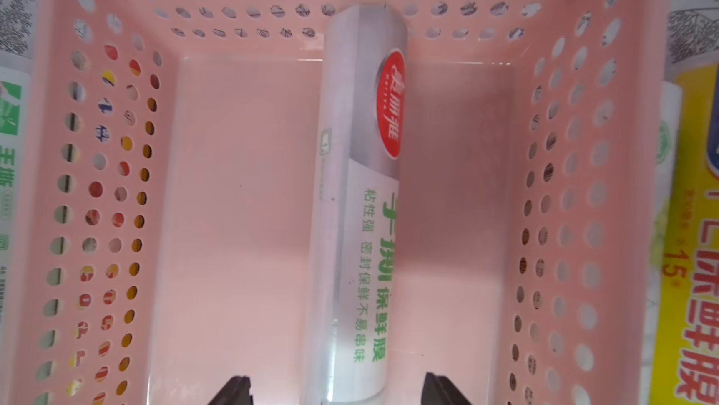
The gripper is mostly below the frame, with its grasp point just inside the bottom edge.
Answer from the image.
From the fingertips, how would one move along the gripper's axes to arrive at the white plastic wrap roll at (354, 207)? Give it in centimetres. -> 0.9 centimetres right, 3.7 centimetres up, 6.9 centimetres forward
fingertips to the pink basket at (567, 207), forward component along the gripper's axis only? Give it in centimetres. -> 5.9 centimetres
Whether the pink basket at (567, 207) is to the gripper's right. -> yes
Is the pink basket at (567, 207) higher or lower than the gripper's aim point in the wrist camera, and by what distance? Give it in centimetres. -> 4.1 centimetres up
